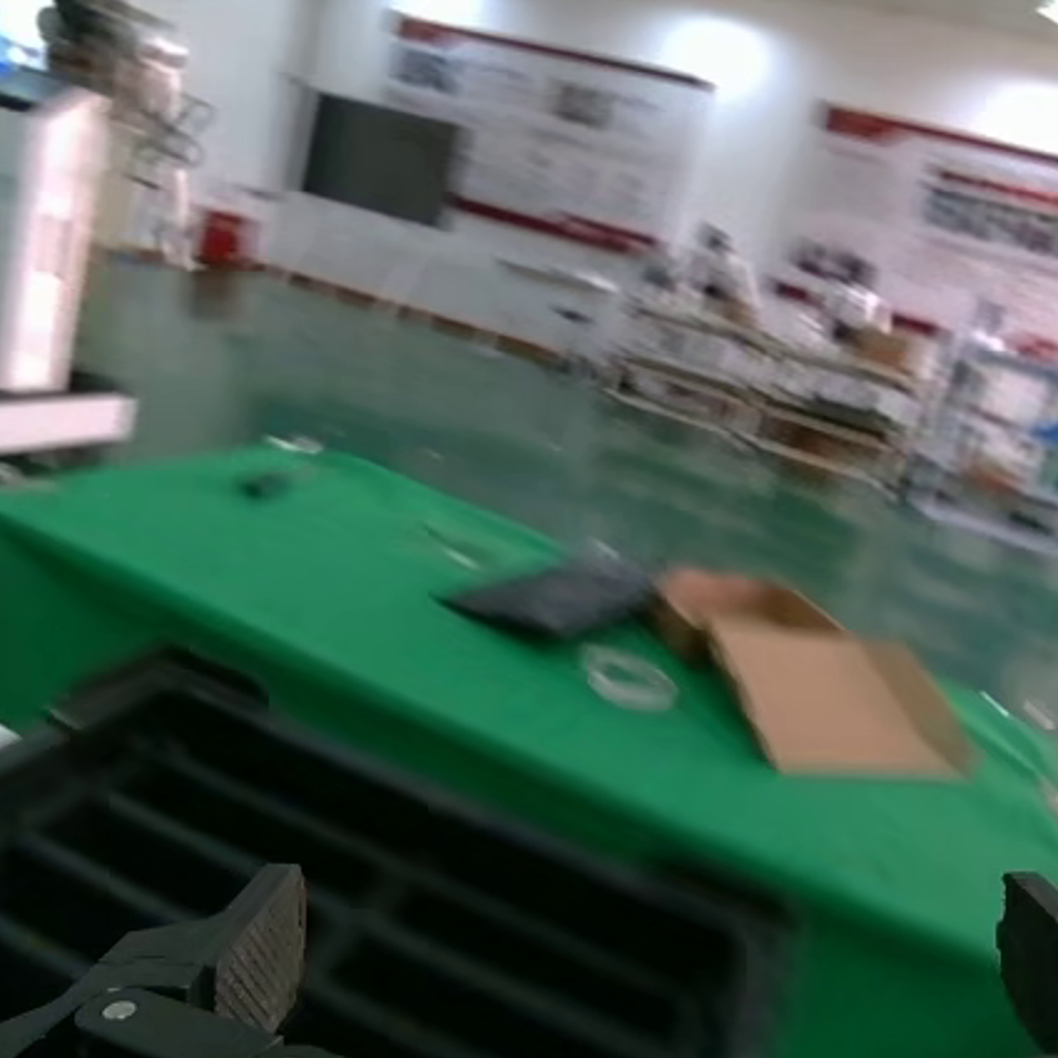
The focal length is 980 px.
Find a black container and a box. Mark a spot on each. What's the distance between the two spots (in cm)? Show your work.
Black container: pixel (474, 942), depth ≈ 41.6 cm
Box: pixel (832, 700), depth ≈ 106.6 cm
Difference in the image plane ≈ 31.6 cm
Depth difference = 106.6 - 41.6 = 65.0 cm
Distance = sqrt(difference in the image plane^2 + depth difference^2) = sqrt(31.6^2 + 65.0^2) = 72.3 cm
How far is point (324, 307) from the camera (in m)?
7.626
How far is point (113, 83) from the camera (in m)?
3.027
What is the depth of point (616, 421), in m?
6.660
